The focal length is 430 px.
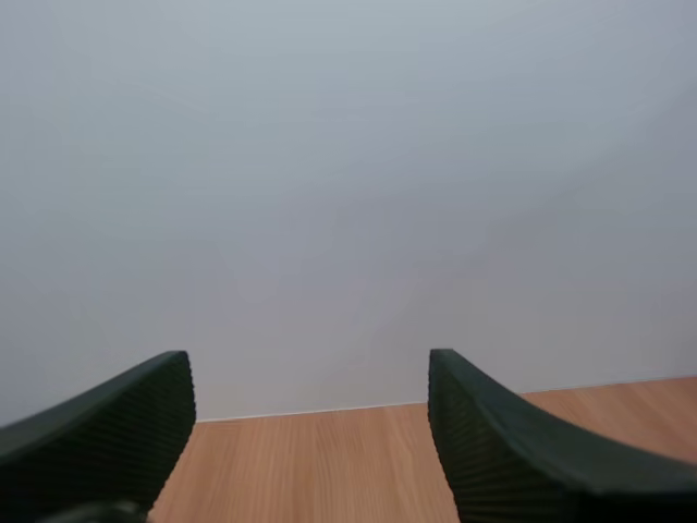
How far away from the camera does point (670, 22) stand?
417 millimetres

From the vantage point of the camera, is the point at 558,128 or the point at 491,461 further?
the point at 558,128

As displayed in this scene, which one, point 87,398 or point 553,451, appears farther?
point 87,398

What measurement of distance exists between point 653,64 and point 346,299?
0.410 metres

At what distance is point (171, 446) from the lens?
0.105 meters

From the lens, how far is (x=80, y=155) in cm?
41.6

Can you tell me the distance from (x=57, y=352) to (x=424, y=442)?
1.533 ft

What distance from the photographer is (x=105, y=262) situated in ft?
1.540

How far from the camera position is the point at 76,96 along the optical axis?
0.393m

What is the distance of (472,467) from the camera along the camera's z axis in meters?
0.084

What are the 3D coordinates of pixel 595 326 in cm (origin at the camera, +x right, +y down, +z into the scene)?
(31.5, 8.7, 55.4)

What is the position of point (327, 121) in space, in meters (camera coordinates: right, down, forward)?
(-0.029, -0.139, 0.424)

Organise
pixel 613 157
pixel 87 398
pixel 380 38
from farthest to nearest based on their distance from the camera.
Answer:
pixel 613 157, pixel 380 38, pixel 87 398

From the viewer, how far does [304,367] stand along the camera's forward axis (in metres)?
0.550

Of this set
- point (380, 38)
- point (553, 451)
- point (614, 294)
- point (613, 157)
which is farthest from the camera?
point (614, 294)

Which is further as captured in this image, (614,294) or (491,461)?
(614,294)

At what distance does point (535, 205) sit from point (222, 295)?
37.6 centimetres

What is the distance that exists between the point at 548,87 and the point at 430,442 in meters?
0.427

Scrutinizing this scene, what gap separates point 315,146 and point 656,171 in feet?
1.262

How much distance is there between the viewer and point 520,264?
509mm

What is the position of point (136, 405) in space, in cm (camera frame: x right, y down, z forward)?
(-4.7, 3.1, 9.1)

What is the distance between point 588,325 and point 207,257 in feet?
1.596

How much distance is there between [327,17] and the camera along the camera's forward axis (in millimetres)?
385
